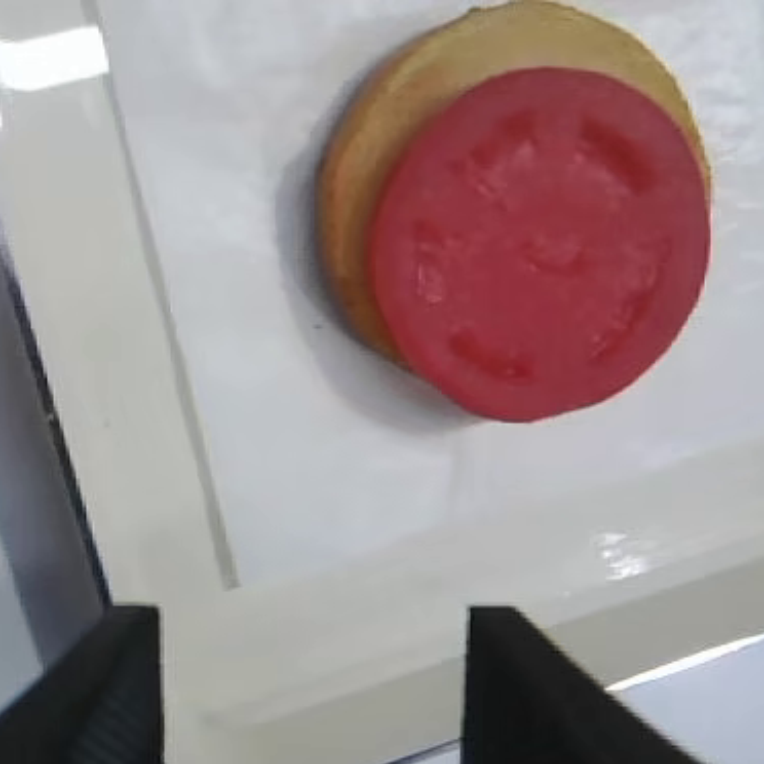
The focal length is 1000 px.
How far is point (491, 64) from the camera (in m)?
0.226
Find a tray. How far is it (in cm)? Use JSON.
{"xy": [313, 514], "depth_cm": 26.2}
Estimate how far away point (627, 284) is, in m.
0.242
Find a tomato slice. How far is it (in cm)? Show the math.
Position in the image: (541, 235)
Endpoints: (414, 369), (666, 118)
Span in pixels = sqrt((666 - 414)^2 + (369 - 118)^2) = 356 px
True span: about 8.2 cm
Distance from the camera = focal length * true span / span in pixels = 1000 * 8.2 / 356 = 23.0 cm
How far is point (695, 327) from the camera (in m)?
0.278
